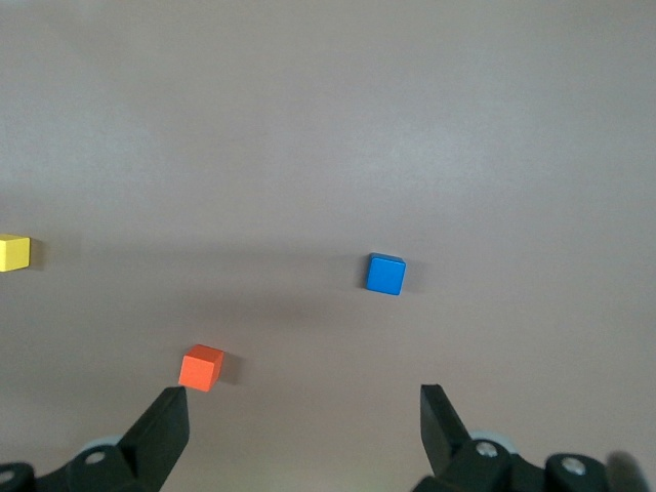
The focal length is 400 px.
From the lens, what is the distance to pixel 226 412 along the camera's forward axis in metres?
0.674

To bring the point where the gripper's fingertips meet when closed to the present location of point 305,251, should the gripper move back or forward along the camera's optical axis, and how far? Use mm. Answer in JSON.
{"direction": "forward", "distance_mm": 465}

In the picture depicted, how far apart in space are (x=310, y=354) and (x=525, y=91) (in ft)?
1.705

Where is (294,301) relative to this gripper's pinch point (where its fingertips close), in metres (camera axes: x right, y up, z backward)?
(-0.047, -0.028, -0.477)

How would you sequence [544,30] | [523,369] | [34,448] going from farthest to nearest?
1. [34,448]
2. [523,369]
3. [544,30]

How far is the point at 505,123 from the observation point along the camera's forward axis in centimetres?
58.4

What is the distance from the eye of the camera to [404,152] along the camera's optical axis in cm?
59.9

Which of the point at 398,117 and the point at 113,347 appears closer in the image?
the point at 398,117

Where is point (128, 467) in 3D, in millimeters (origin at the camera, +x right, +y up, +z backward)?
(-53, -58, -103)

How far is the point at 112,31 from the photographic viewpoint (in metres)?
0.599

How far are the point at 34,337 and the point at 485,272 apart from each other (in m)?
0.763

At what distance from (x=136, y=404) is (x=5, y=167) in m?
0.447

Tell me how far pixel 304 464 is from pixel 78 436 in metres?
0.406

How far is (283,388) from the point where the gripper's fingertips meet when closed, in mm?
533

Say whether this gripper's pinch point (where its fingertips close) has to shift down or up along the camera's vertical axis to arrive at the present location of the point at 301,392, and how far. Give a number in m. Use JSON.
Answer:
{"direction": "down", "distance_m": 0.181}

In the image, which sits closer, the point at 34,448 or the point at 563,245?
the point at 563,245

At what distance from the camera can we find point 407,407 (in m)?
0.654

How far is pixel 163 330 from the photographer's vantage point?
0.661 m

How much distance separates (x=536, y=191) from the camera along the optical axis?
59.5 cm

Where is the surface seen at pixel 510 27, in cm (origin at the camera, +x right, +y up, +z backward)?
(26.0, 31.7, -56.5)

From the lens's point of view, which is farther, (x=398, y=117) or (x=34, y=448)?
(x=34, y=448)

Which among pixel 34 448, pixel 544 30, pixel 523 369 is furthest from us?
pixel 34 448

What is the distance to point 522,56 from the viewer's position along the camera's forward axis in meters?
0.570

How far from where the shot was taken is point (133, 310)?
65.8cm

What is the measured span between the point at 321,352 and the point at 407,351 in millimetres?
140

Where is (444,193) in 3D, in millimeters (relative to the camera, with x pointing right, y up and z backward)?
(173, 83, -604)

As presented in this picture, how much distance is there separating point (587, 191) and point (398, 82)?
0.328 meters
